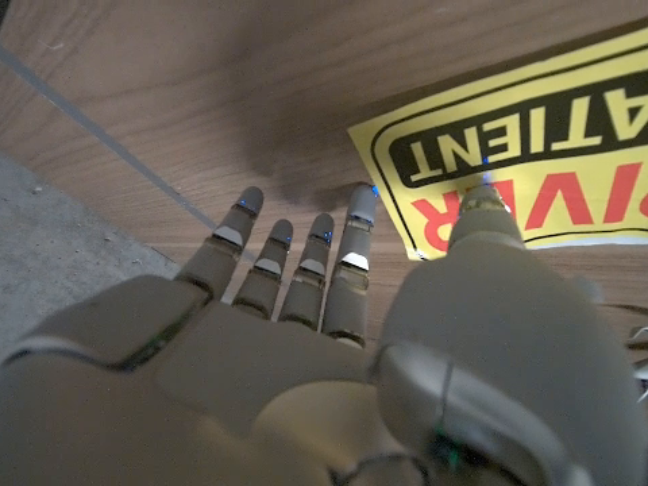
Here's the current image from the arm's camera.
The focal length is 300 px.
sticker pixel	(586,149)
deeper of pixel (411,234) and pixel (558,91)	pixel (411,234)
